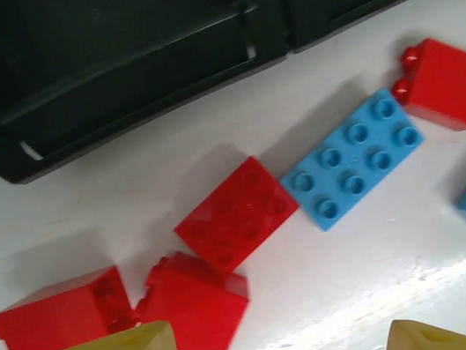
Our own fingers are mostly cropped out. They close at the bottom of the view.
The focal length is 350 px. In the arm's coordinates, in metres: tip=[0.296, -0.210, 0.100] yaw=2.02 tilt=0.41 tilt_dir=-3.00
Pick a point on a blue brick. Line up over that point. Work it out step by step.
Blue brick: pixel (373, 140)
Going straight down, the gripper lands at: (259, 270)
Error right in the image ≈ 0.051 m
Error up in the image ≈ 0.062 m
Image right, in the arm's axes = (cos(yaw), sin(yaw)) = (cos(2.02), sin(2.02)) = (-0.434, 0.901)
Image up, in the arm's axes = (-sin(yaw), cos(yaw)) = (-0.901, -0.434)
Move = error right × image right + error up × image up = 0.051 × (-0.434, 0.901) + 0.062 × (-0.901, -0.434) = (-0.078, 0.019) m
Goal = tip + move = (0.296, -0.210) + (-0.078, 0.019) = (0.218, -0.191) m
Distance to move = √((-0.078)² + 0.019²) = 0.080 m
Lined up before moving (within 0.02 m)? 0.080 ≥ 0.02, so no
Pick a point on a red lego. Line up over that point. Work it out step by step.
Red lego: pixel (444, 86)
Going straight down, the gripper lands at: (259, 270)
Error right in the image ≈ 0.086 m
Error up in the image ≈ 0.087 m
Image right, in the arm's axes = (cos(yaw), sin(yaw)) = (cos(2.02), sin(2.02)) = (-0.434, 0.901)
Image up, in the arm's axes = (-sin(yaw), cos(yaw)) = (-0.901, -0.434)
Move = error right × image right + error up × image up = 0.086 × (-0.434, 0.901) + 0.087 × (-0.901, -0.434) = (-0.116, 0.040) m
Goal = tip + move = (0.296, -0.210) + (-0.116, 0.040) = (0.180, -0.170) m
Distance to move = √((-0.116)² + 0.040²) = 0.123 m
Lined up before moving (within 0.02 m)? 0.123 ≥ 0.02, so no
